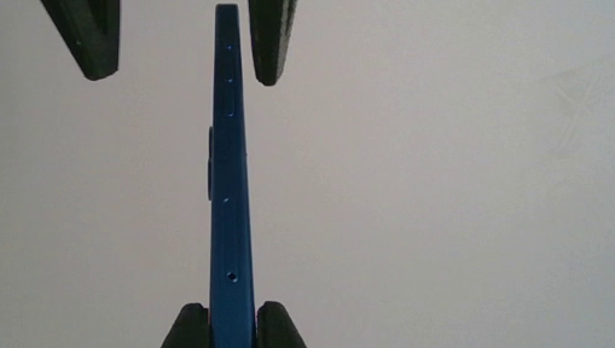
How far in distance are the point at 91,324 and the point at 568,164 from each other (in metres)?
0.549

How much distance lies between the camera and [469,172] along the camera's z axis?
0.589 m

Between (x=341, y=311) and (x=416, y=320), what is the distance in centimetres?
8.7

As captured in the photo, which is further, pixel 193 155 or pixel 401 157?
pixel 401 157

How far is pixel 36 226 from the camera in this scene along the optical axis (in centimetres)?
51.5

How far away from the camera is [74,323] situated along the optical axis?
1.777 feet

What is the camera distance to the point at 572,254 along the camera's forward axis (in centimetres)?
63.2

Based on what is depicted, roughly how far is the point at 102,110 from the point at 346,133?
0.838ft

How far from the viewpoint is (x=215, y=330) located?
0.084 metres

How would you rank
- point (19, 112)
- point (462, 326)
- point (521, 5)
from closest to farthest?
point (19, 112) < point (521, 5) < point (462, 326)

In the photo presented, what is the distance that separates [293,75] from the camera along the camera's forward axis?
1.744ft

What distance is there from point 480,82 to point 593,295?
0.931ft

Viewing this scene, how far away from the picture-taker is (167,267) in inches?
21.77

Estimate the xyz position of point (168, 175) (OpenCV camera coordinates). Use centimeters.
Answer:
(-14.8, 0.2, 53.6)

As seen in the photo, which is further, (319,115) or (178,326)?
(319,115)

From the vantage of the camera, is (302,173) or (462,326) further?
(462,326)

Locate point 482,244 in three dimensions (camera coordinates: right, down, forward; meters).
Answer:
(0.189, 0.077, 0.609)

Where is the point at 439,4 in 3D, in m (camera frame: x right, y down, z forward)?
(0.132, -0.174, 0.547)

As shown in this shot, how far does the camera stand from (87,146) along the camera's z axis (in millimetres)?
512

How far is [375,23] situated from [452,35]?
0.082m

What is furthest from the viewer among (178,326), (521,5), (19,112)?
(521,5)

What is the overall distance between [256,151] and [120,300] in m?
0.221

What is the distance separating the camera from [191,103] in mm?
527
